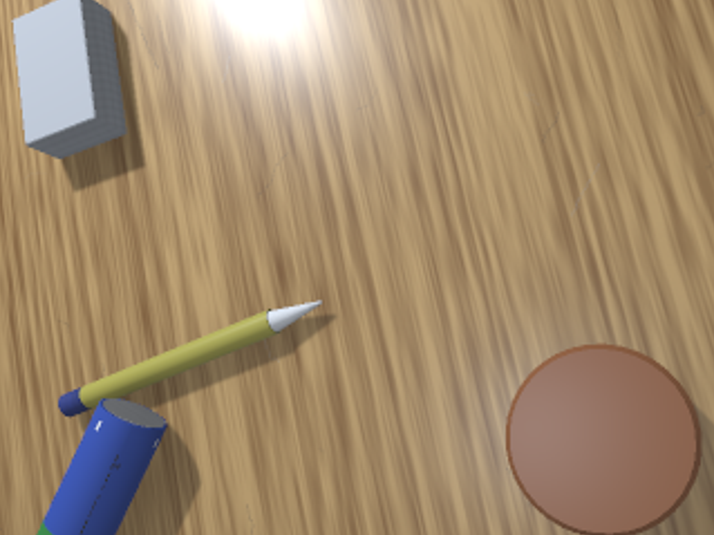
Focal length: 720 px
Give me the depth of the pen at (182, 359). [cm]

Depth: 22.7 cm.

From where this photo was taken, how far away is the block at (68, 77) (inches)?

Roughly 10.0 in from the viewpoint.

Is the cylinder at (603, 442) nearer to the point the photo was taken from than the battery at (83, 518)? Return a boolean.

True

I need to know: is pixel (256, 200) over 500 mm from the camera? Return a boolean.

False

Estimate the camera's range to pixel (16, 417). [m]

It's roughly 0.259 m from the lens.

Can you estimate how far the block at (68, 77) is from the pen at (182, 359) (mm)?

My estimate is 104 mm.

